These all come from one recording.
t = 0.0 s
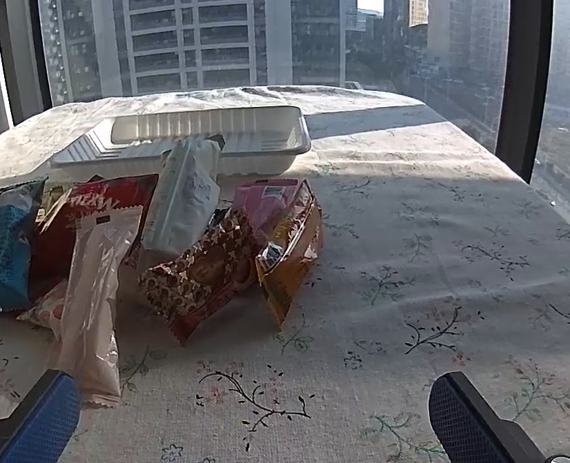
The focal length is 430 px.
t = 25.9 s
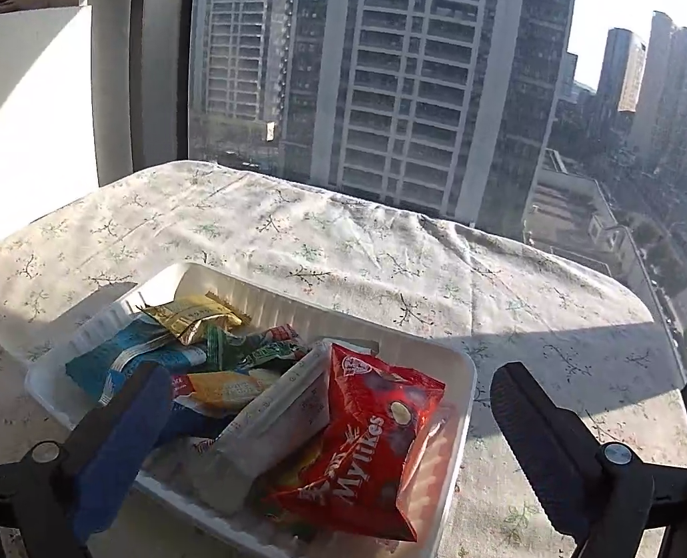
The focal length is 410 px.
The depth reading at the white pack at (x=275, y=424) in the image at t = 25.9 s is 21.4 cm.
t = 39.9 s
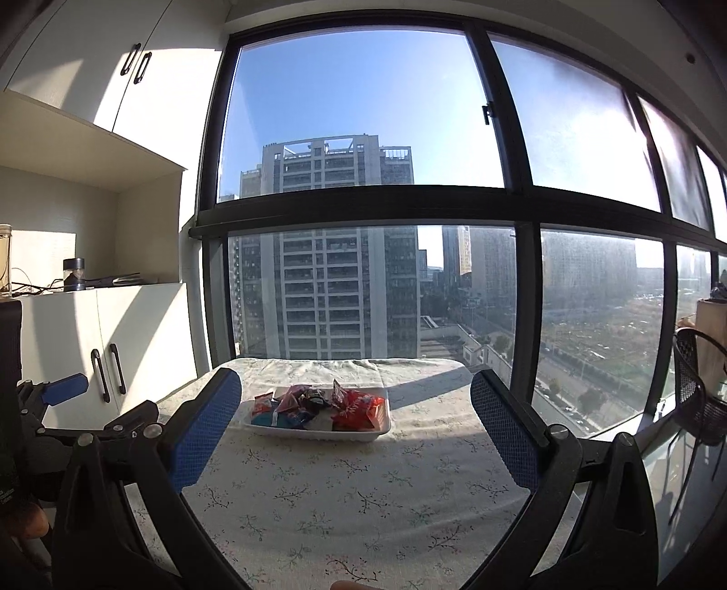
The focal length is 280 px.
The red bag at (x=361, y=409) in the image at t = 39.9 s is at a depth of 49.6 cm.
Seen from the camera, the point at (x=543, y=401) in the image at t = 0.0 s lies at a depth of 17.6 cm.
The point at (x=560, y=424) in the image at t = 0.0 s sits 16.2 cm from the camera.
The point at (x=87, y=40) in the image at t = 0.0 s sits 81.8 cm from the camera.
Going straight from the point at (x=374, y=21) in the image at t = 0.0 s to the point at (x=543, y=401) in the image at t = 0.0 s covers 83.0 cm.
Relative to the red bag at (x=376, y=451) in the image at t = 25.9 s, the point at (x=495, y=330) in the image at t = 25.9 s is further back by 18.6 cm.
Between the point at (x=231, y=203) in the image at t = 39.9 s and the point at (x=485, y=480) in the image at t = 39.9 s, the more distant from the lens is the point at (x=231, y=203) in the image at t = 39.9 s.
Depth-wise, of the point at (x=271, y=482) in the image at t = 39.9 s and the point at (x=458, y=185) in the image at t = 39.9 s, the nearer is the point at (x=271, y=482) in the image at t = 39.9 s.
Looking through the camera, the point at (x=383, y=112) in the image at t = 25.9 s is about 56.7 cm away.
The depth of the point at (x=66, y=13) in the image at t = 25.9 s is 42.8 cm.
